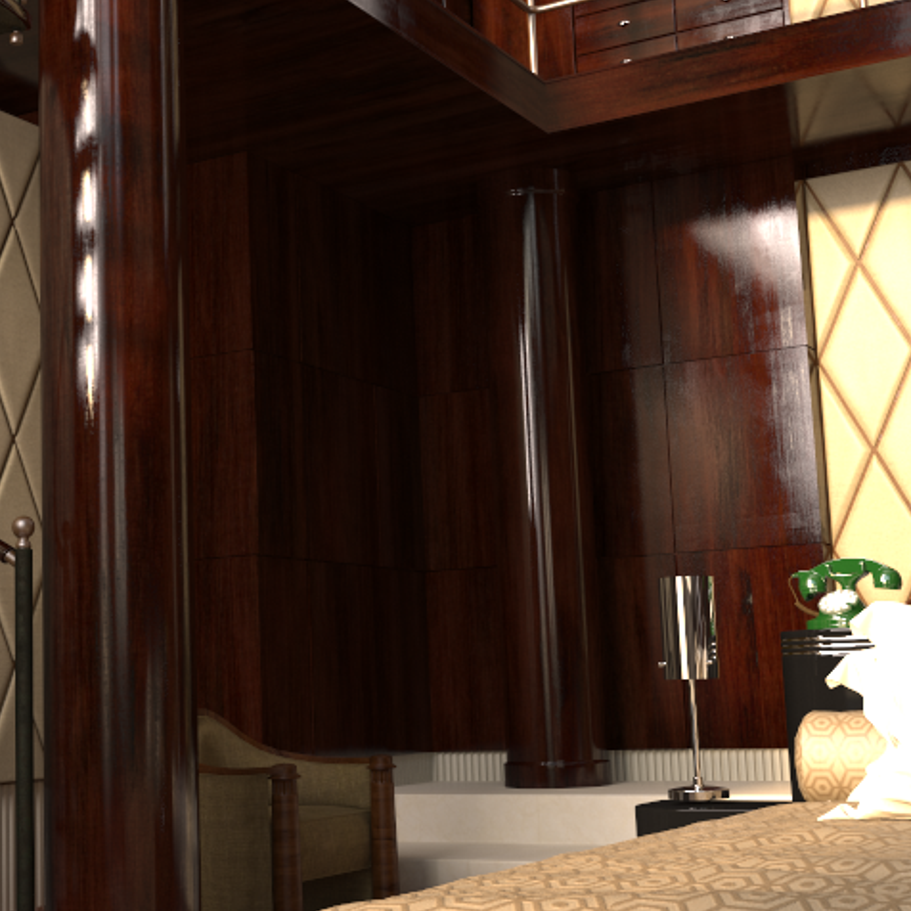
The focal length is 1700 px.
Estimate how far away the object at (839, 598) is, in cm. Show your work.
Endpoints: (797, 607), (896, 570)
Actual span ≈ 19.4 cm
Span in pixels = √((896 - 797)² + (607 - 570)²) = 106 px
Distance = focal length · actual span / span in pixels = 1700 · 19.4 / 106 = 311.1 cm
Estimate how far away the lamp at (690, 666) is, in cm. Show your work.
Endpoints: (686, 575), (699, 802)
Actual span ≈ 40.0 cm
Span in pixels = √((699 - 686)² + (802 - 575)²) = 227 px
Distance = focal length · actual span / span in pixels = 1700 · 40.0 / 227 = 299.6 cm
